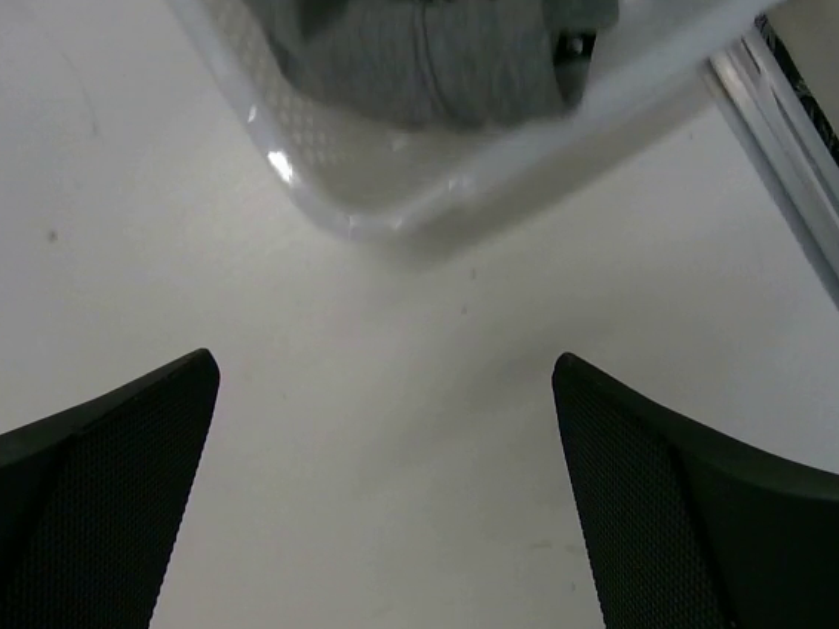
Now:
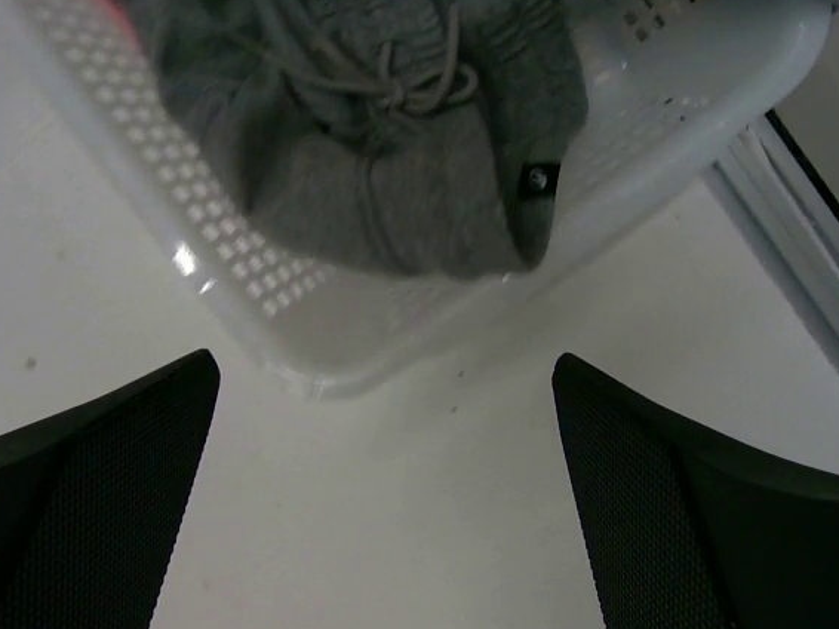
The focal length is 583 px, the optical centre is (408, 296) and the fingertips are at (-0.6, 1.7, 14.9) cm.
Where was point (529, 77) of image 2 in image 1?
out of view
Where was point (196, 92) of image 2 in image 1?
out of view
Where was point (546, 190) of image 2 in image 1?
[582, 54]
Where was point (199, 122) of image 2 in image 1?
out of view
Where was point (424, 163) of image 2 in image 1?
[476, 6]
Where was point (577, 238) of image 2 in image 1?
[607, 100]
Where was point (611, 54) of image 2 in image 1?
out of view
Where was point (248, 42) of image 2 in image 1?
out of view
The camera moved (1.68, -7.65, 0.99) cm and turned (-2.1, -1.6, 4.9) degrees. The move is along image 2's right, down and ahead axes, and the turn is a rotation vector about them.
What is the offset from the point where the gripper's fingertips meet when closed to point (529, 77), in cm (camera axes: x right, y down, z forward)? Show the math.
In image 1: out of view, so can't triangulate
Depth by eye ≈ 29.1 cm
Right of the camera = (x - centre x) · depth / focal length = (529 - 408) · 29.1 / 583 = 6.0 cm
Down from the camera = (y - centre y) · depth / focal length = (77 - 296) · 29.1 / 583 = -10.9 cm
From the fingertips = (right, down, depth) - fingertips = (6.0, -10.9, 29.1) - (-0.6, 1.7, 14.9) = (6.6, -12.6, 14.2) cm
Between the fingers? no
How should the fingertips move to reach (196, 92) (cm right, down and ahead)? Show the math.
In image 1: out of view, so can't triangulate
Depth by eye ≈ 26.0 cm
Right of the camera = (x - centre x) · depth / focal length = (196 - 408) · 26.0 / 583 = -9.5 cm
Down from the camera = (y - centre y) · depth / focal length = (92 - 296) · 26.0 / 583 = -9.1 cm
From the fingertips = (right, down, depth) - fingertips = (-9.5, -9.1, 26.0) - (-0.6, 1.7, 14.9) = (-8.9, -10.8, 11.1) cm
Between the fingers? no
